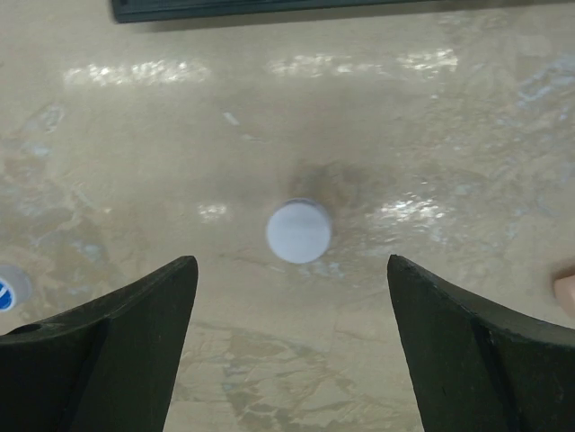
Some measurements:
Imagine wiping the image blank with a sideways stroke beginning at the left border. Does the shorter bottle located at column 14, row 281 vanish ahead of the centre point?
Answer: Yes.
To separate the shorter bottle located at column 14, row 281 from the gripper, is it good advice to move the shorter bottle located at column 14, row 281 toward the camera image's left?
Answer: Yes.
